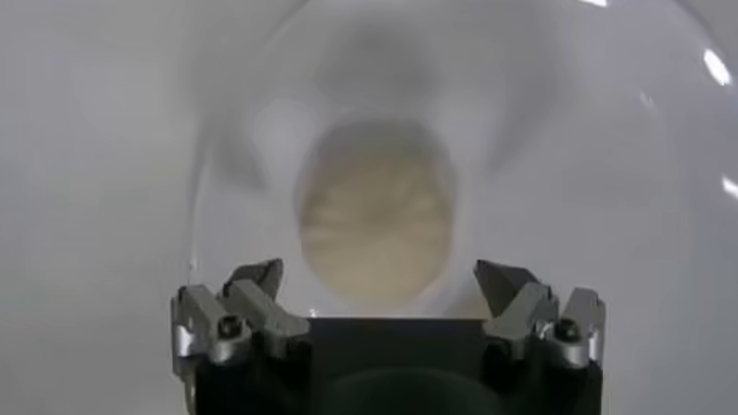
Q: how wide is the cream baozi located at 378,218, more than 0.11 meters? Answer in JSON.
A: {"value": false}
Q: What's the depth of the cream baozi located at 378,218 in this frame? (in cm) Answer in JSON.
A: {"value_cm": 28}
